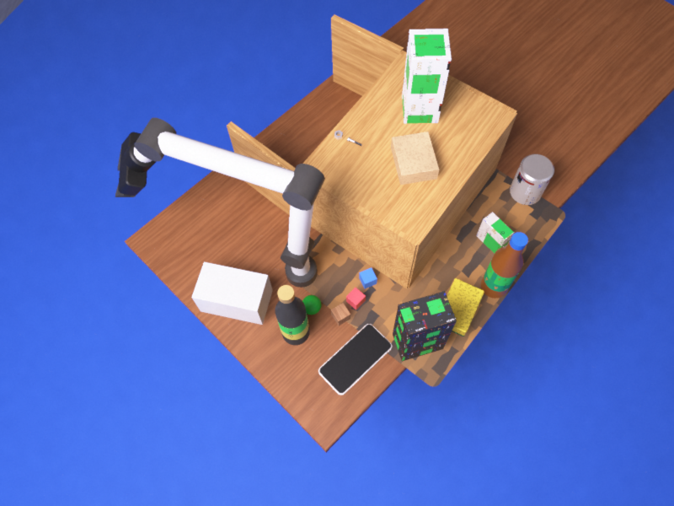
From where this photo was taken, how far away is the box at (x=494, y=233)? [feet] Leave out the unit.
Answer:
4.4
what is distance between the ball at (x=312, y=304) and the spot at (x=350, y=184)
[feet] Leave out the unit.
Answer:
0.9
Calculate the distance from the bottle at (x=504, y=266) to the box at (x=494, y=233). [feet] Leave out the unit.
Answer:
0.5
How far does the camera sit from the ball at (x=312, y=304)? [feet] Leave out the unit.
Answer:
4.4
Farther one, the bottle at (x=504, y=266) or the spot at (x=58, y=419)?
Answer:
spot at (x=58, y=419)
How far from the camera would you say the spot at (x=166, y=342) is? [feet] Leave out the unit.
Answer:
7.6
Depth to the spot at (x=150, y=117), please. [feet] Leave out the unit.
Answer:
9.0
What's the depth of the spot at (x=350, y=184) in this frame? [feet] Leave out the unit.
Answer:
4.1
